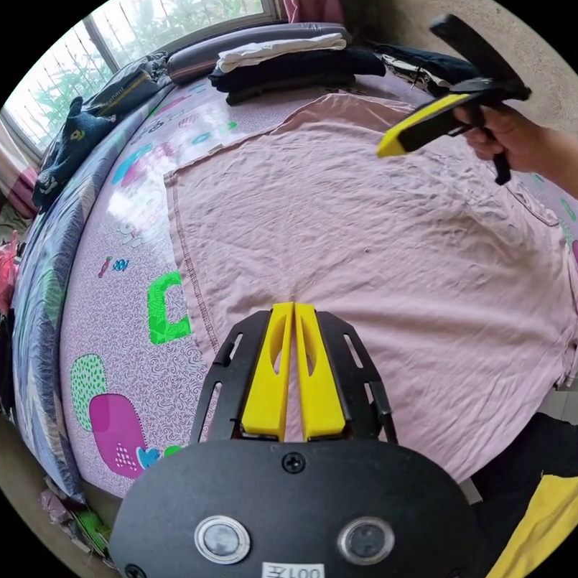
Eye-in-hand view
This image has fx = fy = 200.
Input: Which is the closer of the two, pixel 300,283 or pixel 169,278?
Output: pixel 300,283
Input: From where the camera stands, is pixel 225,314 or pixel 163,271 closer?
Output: pixel 225,314
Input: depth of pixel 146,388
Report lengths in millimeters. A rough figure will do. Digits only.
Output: 156
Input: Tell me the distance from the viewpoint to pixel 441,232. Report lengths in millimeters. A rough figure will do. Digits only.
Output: 161
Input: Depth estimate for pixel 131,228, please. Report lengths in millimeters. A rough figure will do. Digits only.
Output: 247
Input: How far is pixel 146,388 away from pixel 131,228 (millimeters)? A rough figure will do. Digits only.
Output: 231
